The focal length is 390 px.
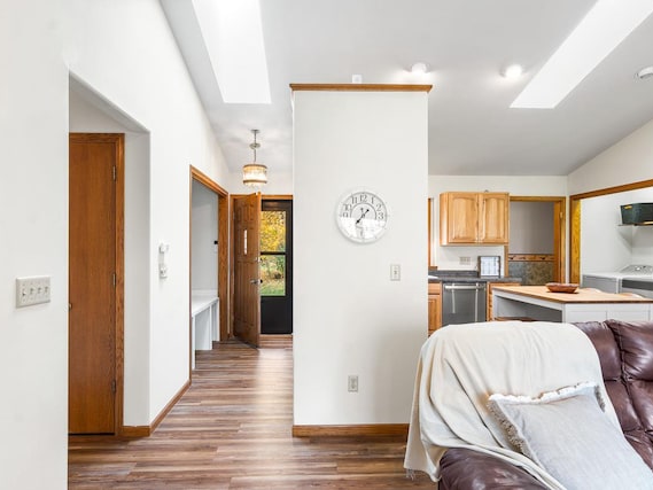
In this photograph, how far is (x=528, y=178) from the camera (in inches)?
237

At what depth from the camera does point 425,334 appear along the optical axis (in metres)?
2.88

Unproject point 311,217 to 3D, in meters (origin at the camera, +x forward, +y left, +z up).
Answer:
(2.83, 0.11, 0.20)

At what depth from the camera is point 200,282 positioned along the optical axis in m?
5.72

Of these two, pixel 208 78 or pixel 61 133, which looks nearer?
pixel 61 133

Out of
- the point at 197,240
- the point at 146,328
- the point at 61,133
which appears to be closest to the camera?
the point at 61,133

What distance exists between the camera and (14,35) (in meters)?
1.52

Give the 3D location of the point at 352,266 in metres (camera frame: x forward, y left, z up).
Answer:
(2.85, -0.19, -0.16)

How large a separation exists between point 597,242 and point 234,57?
20.1ft

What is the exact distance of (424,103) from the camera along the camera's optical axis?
2.87 metres

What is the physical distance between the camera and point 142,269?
2.85 m

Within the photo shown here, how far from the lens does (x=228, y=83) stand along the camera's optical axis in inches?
167

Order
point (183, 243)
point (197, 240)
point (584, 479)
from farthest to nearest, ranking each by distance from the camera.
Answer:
point (197, 240) > point (183, 243) > point (584, 479)

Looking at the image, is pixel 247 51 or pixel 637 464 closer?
pixel 637 464

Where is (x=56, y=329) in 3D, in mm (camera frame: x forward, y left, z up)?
(1795, 1250, -394)

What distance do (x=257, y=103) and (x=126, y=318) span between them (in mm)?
2634

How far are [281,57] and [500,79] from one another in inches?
86.0

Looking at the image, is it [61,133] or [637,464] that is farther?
[61,133]

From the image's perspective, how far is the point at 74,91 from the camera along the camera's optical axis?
2.11m

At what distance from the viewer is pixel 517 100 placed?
4.36 metres

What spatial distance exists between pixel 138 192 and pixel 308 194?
1.24 meters

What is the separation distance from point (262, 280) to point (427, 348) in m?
4.39

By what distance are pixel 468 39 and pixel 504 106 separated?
4.07ft
